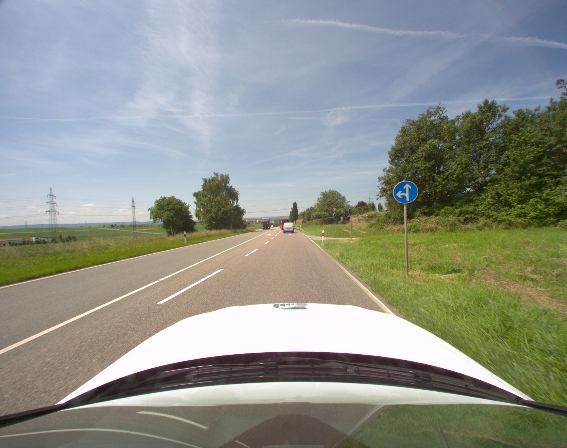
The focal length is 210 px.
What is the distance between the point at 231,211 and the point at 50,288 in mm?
38754

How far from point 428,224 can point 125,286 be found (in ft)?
66.5

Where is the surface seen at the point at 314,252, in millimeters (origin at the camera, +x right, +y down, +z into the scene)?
(1483, 1602, 11536)

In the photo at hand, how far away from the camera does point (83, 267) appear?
8253 millimetres

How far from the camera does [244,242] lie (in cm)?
2010

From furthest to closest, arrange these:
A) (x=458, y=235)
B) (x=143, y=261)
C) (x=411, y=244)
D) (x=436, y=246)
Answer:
(x=458, y=235) → (x=411, y=244) → (x=143, y=261) → (x=436, y=246)

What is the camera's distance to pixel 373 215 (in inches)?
1182

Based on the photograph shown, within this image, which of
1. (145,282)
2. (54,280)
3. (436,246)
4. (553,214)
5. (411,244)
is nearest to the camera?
(145,282)

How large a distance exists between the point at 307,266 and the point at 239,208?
49162 millimetres

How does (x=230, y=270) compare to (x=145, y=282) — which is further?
(x=230, y=270)

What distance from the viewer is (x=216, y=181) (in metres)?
50.7

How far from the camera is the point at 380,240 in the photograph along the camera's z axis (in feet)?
43.4

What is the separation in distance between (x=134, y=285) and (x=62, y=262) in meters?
5.93

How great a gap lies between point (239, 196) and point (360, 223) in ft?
107

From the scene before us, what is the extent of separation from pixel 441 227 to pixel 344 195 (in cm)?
5886

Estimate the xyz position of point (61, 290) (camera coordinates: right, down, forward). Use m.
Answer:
(-5.72, 1.69, 5.38)

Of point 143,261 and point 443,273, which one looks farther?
point 143,261

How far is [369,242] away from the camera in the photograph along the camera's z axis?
43.9 feet

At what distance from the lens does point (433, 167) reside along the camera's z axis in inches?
840

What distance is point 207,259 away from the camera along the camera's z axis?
9836mm

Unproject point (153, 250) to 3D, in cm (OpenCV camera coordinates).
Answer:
(-831, 167, 1317)

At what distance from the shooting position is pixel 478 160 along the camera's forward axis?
61.7 ft

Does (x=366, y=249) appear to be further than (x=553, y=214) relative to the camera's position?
No
